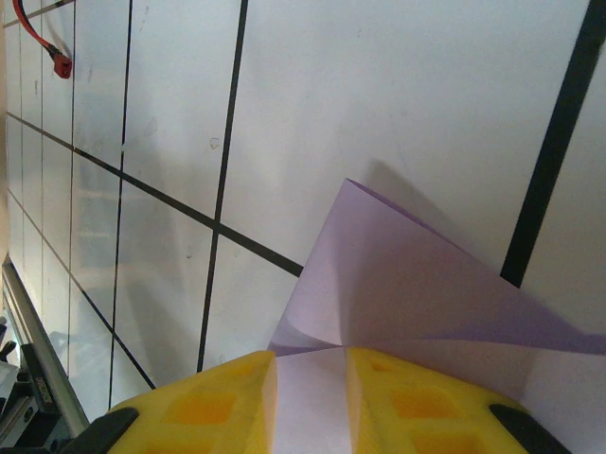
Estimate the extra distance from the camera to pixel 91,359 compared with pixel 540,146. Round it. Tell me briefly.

By about 21 cm.

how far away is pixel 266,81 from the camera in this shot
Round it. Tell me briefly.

Estimated at 12 cm.

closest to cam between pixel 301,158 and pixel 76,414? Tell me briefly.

Pretty sure it's pixel 301,158.

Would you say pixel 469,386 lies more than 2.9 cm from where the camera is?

yes

